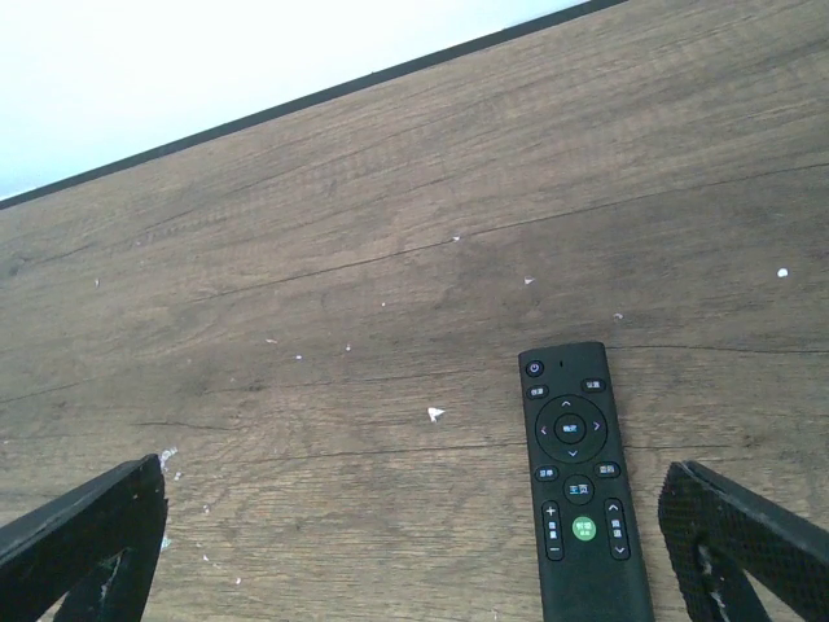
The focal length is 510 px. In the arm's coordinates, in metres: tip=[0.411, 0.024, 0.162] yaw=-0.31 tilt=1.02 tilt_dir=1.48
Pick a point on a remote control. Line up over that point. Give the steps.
Remote control: pixel (577, 480)
Spot straight below the gripper: (534, 559)
Gap right in the image ≈ 0.024 m
Gap up in the image ≈ 0.028 m
Image right, in the arm's axes = (cos(yaw), sin(yaw)) = (cos(-0.31), sin(-0.31)) = (0.952, -0.305)
Image up, in the arm's axes = (-sin(yaw), cos(yaw)) = (0.305, 0.952)
Move = gap right * image right + gap up * image up = 0.024 * (0.952, -0.305) + 0.028 * (0.305, 0.952) = (0.031, 0.019) m
Target = tip + move = (0.411, 0.024) + (0.031, 0.019) = (0.442, 0.043) m
Length of the move = sqrt(0.031^2 + 0.019^2) = 0.036 m
Already lined up (within 0.02 m)? 0.036 >= 0.02, so no
